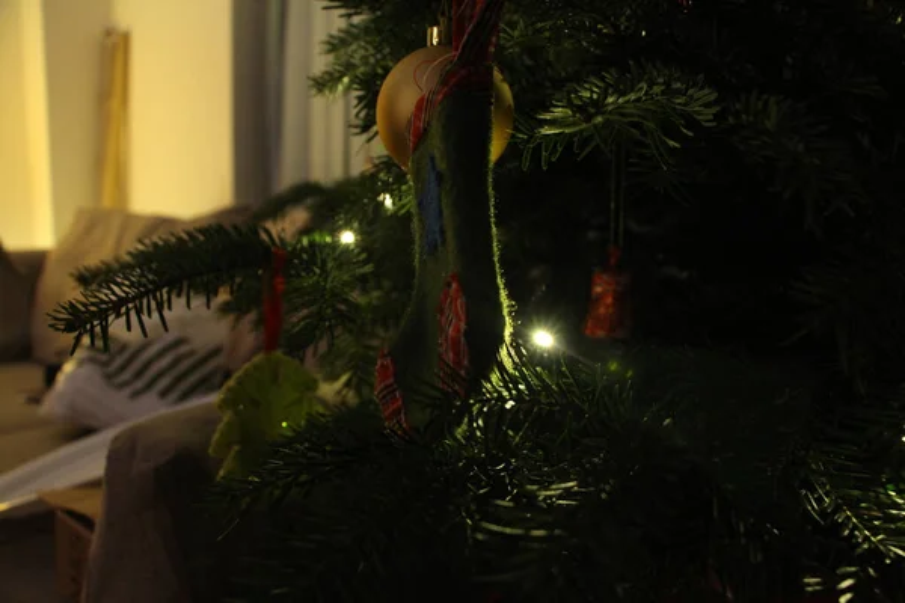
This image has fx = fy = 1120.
| the fir branch @ (162, 276) depth estimate | 56.2 centimeters |
| pixel (555, 190) camera depth | 69.1 centimeters |
| depth at the gold ornament ball | 50.4 centimeters |
| pixel (457, 422) depth (from camera) | 44.9 centimeters |
